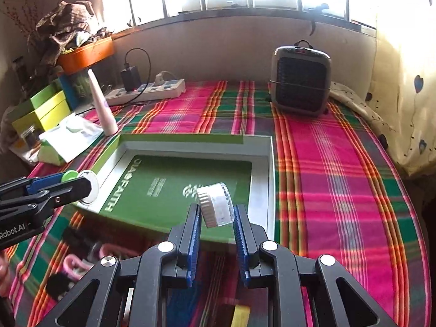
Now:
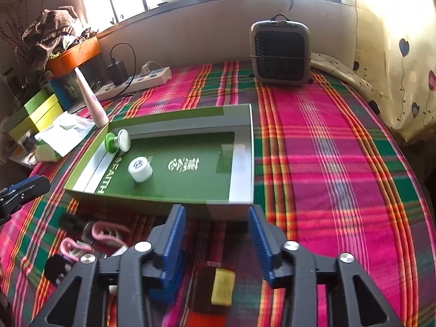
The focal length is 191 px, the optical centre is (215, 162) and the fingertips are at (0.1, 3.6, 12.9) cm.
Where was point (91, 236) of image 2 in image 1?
[98, 257]
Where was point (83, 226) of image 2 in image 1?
[90, 246]
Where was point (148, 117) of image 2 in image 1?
[163, 135]
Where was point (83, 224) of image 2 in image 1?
[90, 243]
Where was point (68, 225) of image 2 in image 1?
[72, 241]
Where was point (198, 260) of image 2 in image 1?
[212, 293]
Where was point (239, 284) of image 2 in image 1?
[251, 318]
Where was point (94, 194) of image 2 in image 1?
[101, 211]
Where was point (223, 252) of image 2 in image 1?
[237, 286]
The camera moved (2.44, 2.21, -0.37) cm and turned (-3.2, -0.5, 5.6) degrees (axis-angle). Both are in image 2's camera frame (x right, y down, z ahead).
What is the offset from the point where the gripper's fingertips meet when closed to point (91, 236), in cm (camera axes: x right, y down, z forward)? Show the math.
Match in image 1: (98, 257)
Lens distortion: too large to triangulate
Depth: about 17.3 cm
Right of the camera: about -14.2 cm
Down from the camera: about 8.5 cm
Offset = (right, down, depth) - fingertips = (-14.2, 8.5, 17.3) - (0.1, 3.6, 12.9) = (-14.3, 4.9, 4.4) cm
Would closing now pinch that exact spot? no
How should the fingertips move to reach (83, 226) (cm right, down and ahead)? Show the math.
Match in image 1: (90, 246)
Lens distortion: too large to triangulate
Depth: about 17.0 cm
Right of the camera: about -14.9 cm
Down from the camera: about 7.3 cm
Offset = (right, down, depth) - fingertips = (-14.9, 7.3, 17.0) - (0.1, 3.6, 12.9) = (-15.0, 3.7, 4.1) cm
Would closing now pinch that exact spot? no
